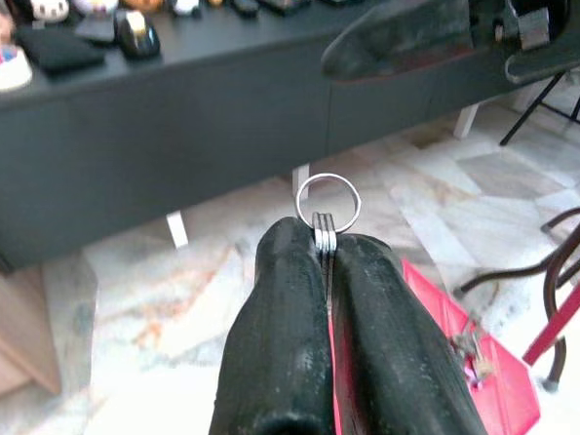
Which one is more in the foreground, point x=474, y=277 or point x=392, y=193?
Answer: point x=474, y=277
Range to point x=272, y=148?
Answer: 37.7 in
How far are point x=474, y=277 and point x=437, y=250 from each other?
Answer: 4.9 in
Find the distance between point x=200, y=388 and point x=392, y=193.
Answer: 32.6 in
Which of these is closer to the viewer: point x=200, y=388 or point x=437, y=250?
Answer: point x=200, y=388
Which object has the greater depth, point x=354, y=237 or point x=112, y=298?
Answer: point x=112, y=298
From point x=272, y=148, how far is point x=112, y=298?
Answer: 22.1 in
